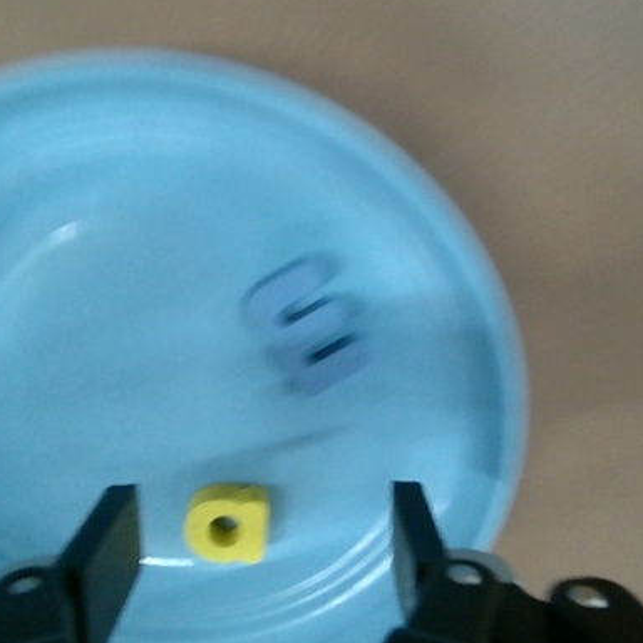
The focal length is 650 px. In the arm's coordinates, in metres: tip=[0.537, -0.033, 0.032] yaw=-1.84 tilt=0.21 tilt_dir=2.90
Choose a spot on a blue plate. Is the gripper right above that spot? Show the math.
Blue plate: pixel (12, 330)
Going straight down, the gripper lands at: (271, 439)
Gap right in the picture ≈ -0.073 m
Gap up in the picture ≈ 0.038 m
Picture right, in the arm's axes = (cos(yaw), sin(yaw)) = (cos(-1.84), sin(-1.84)) = (-0.266, -0.964)
Picture up, in the arm's axes = (-sin(yaw), cos(yaw)) = (0.964, -0.266)
Move = gap right × picture right + gap up × picture up = -0.073 × (-0.266, -0.964) + 0.038 × (0.964, -0.266) = (0.056, 0.060) m
New position = tip + move = (0.537, -0.033) + (0.056, 0.060) = (0.593, 0.027) m
Distance to move = √(0.056² + 0.060²) = 0.082 m
Lined up (within 0.02 m)? 0.082 ≥ 0.02, so no
